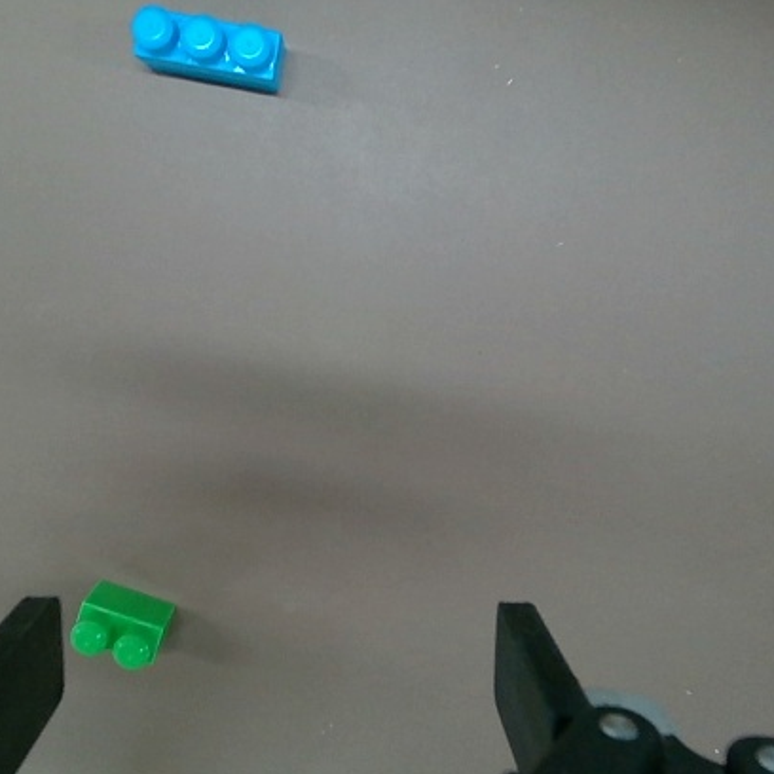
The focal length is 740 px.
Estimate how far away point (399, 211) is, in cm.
52.3
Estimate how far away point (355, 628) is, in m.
0.56
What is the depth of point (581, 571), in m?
0.55
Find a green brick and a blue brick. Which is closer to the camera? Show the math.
Green brick: pixel (126, 623), depth: about 52.7 cm
Blue brick: pixel (198, 46), depth: about 46.2 cm
Comparison: 46.2 < 52.7
Closer: blue brick
